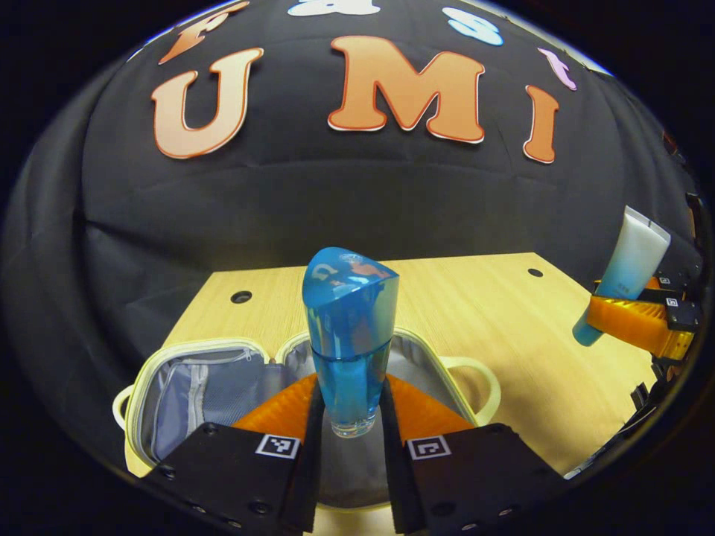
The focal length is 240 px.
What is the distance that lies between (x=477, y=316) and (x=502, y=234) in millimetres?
373

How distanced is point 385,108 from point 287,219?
383mm

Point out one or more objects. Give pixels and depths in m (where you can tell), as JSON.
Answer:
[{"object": "tube", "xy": [630, 268]}, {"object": "light wood-grain table", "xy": [488, 312], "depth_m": 0.503}]

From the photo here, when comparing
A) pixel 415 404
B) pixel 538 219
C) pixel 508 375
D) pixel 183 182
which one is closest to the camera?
pixel 415 404

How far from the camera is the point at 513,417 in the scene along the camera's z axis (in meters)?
0.243

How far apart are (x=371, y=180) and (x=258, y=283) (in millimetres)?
428

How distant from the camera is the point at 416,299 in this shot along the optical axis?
56.4 cm

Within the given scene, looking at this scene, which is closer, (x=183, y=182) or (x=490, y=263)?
(x=183, y=182)

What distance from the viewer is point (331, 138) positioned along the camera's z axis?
0.444 meters

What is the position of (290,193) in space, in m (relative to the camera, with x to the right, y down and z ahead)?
(-0.156, -0.200, 0.520)

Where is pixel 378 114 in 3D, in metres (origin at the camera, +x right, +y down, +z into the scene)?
(0.047, -0.377, 0.414)

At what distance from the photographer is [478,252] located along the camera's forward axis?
72.8 centimetres

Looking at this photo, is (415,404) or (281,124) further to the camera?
(281,124)

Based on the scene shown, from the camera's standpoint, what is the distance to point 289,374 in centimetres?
29.3

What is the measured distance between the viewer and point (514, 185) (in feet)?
1.848

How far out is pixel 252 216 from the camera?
1.776 ft

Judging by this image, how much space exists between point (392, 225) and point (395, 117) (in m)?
0.317

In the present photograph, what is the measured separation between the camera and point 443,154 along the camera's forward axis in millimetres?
497
